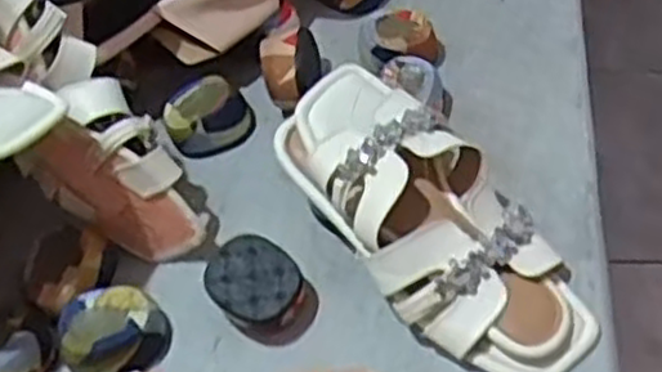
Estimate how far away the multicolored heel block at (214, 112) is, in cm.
65.9
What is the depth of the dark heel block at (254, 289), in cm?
55.5
